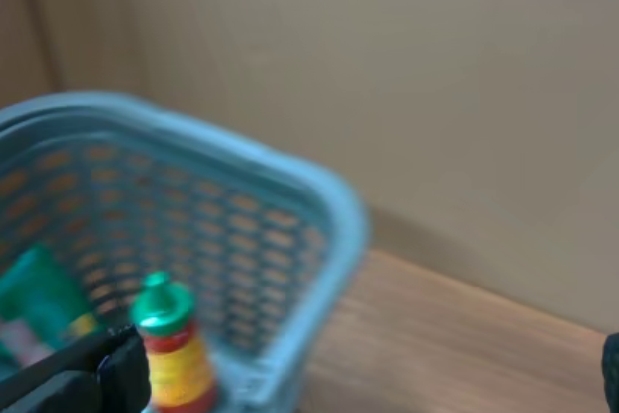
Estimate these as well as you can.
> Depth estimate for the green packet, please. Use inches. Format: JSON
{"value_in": 15.8}
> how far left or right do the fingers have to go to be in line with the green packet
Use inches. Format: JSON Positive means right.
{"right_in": -11.5}
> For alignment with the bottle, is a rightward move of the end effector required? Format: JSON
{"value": false}
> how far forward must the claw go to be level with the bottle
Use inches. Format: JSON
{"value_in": 8.2}
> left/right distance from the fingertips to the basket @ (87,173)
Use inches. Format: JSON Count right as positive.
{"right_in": -10.1}
